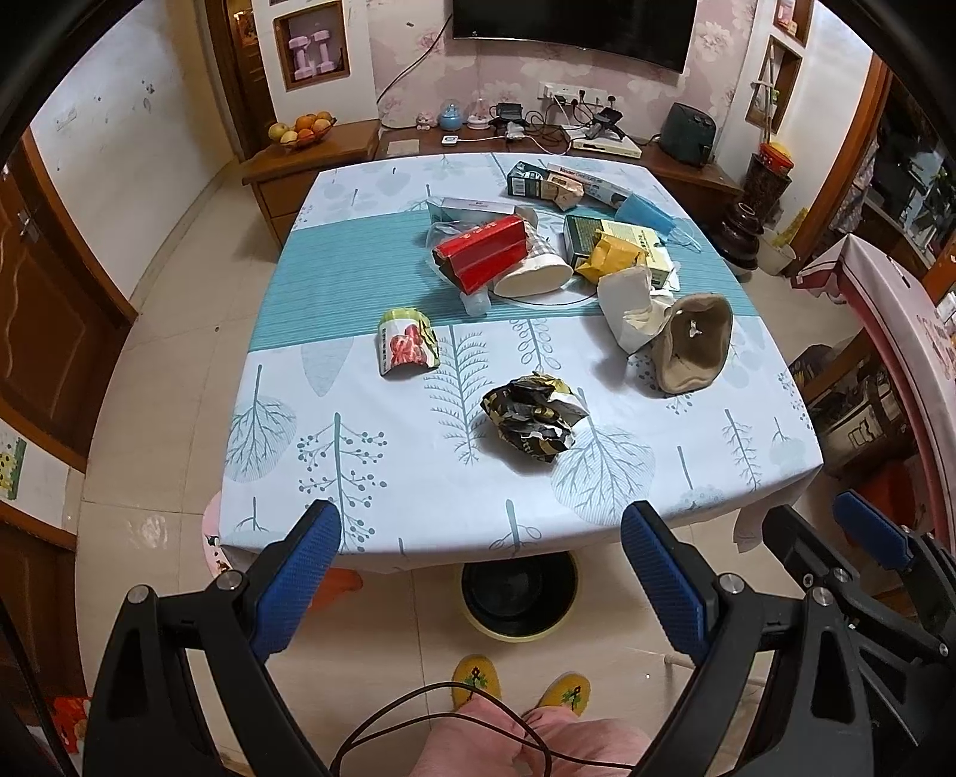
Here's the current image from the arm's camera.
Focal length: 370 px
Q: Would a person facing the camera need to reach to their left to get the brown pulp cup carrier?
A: yes
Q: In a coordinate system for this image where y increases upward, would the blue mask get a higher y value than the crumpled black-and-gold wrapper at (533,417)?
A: yes
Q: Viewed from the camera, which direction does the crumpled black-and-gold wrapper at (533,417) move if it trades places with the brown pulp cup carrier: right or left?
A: right
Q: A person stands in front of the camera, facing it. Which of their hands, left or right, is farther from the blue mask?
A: right
